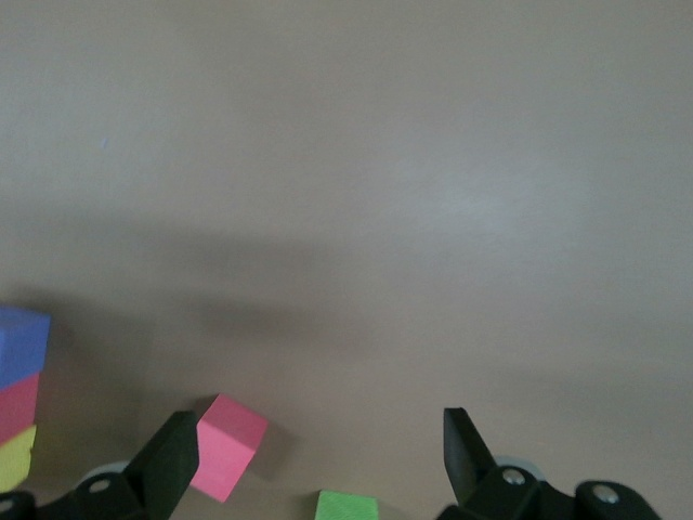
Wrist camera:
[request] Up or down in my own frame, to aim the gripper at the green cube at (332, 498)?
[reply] Go down.
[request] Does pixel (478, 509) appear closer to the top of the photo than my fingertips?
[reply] No.
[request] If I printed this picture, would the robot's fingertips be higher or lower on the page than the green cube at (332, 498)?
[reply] The robot's fingertips are higher in the picture.
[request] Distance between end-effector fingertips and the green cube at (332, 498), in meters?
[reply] Distance is 0.331 m.
